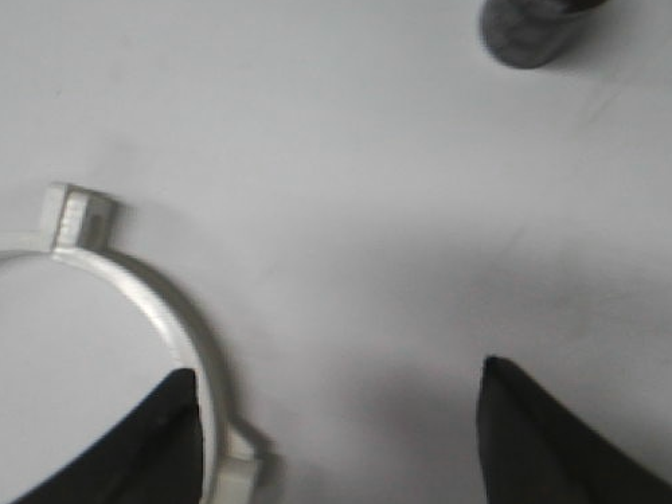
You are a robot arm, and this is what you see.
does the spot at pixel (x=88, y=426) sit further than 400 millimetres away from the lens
No.
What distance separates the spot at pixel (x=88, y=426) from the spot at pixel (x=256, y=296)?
67 millimetres.
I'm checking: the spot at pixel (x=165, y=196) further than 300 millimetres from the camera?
No.
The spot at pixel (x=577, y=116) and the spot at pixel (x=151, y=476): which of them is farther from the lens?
The spot at pixel (x=577, y=116).
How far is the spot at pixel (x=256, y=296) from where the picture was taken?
210 millimetres.
